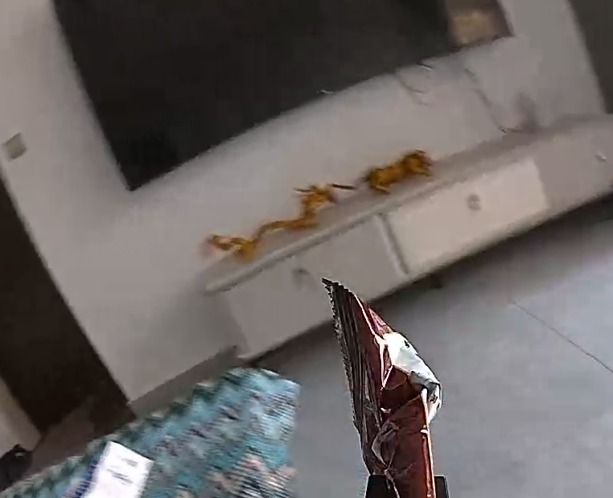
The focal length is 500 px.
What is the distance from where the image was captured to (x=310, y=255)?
1.606m

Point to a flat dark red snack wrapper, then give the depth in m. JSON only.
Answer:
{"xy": [409, 430], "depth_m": 0.092}

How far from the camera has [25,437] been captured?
2448 millimetres

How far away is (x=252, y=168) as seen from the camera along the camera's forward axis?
5.872 feet

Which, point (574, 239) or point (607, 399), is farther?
point (574, 239)

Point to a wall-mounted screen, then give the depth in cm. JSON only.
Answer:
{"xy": [276, 27], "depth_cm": 167.9}

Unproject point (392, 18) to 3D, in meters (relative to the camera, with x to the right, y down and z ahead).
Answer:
(0.271, -0.880, 1.706)

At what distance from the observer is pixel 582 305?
1.239 meters

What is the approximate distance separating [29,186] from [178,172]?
25.17 inches

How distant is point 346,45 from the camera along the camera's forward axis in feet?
5.630

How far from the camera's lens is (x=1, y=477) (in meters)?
2.108

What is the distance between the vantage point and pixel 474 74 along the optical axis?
5.969ft

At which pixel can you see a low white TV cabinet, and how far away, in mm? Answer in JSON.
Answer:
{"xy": [437, 220], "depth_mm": 1626}

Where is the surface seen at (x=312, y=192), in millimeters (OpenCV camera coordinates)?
(18, -201, 1767)

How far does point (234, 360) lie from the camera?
1849mm

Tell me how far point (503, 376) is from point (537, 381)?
0.101m

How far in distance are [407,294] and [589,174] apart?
2.761 feet

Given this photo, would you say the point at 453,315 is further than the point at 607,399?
Yes

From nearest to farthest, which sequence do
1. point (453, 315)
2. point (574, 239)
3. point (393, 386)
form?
point (393, 386), point (453, 315), point (574, 239)

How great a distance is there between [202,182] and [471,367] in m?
1.137
